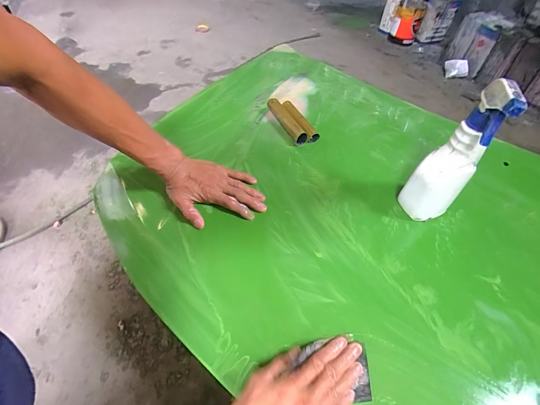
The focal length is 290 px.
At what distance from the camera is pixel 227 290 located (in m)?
0.431

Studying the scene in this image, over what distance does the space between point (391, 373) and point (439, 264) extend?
0.180 metres

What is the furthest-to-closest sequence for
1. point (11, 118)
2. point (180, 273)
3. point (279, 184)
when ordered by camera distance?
point (11, 118) > point (279, 184) > point (180, 273)

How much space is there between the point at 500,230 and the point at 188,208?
0.518 m

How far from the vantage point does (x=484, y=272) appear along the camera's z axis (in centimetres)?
43.9

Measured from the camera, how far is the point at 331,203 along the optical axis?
0.512m

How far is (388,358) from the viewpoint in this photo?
0.371 meters

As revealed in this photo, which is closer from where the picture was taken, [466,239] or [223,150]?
[466,239]

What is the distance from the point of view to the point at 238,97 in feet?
2.439

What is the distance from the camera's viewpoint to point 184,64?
1539mm

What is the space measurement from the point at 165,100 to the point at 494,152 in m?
1.235

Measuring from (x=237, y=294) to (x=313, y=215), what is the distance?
0.584 ft

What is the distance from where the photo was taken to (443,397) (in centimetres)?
35.0

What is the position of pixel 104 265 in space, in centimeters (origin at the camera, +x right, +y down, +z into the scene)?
(-45.3, 17.3, 80.4)

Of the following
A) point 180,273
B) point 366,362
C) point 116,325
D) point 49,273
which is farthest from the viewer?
point 49,273

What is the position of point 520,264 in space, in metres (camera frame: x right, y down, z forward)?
(0.386, 0.095, 0.452)

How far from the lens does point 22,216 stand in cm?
88.2

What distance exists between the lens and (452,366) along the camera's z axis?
0.366 meters

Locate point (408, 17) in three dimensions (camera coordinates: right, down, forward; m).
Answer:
(0.844, -1.128, 1.785)

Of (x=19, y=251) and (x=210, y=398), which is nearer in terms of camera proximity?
(x=210, y=398)

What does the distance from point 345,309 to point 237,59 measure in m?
1.692

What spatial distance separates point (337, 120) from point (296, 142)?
0.132 metres

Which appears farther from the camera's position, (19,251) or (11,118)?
(11,118)
